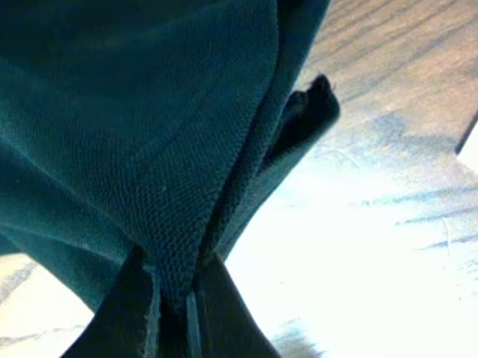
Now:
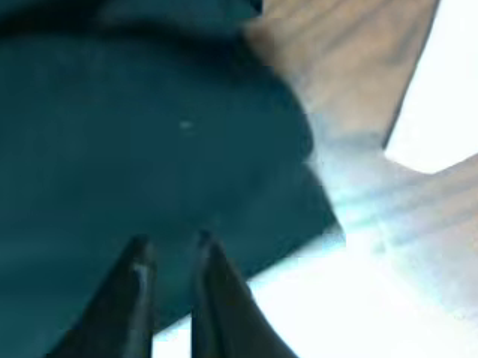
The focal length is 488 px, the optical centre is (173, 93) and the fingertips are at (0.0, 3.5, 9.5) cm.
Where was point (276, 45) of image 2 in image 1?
[365, 48]
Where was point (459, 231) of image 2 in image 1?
out of view
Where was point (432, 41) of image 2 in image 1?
out of view
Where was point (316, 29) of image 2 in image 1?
[406, 37]
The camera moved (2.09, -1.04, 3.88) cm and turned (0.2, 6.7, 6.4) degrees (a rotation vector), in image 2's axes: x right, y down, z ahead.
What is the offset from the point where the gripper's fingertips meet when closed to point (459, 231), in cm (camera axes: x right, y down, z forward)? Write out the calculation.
Same point in image 1: out of view, so can't triangulate
Estimated depth ≈ 24.4 cm
Right of the camera = (x − centre x) × depth / focal length = (459 − 173) × 24.4 / 488 = 14.3 cm
Down from the camera = (y − centre y) × depth / focal length = (231 − 93) × 24.4 / 488 = 6.9 cm
Offset = (right, down, depth) − fingertips = (14.3, 6.9, 24.4) − (0.0, 3.5, 9.5) = (14.3, 3.4, 14.9) cm
Would the fingertips close on that exact spot? no
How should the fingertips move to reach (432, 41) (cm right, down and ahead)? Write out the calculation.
Same point in image 1: out of view, so can't triangulate
Estimated depth ≈ 22.4 cm
Right of the camera = (x − centre x) × depth / focal length = (432 − 173) × 22.4 / 488 = 11.9 cm
Down from the camera = (y − centre y) × depth / focal length = (41 − 93) × 22.4 / 488 = -2.4 cm
Offset = (right, down, depth) − fingertips = (11.9, -2.4, 22.4) − (0.0, 3.5, 9.5) = (11.9, -5.9, 12.9) cm
Would the fingertips close on that exact spot? no
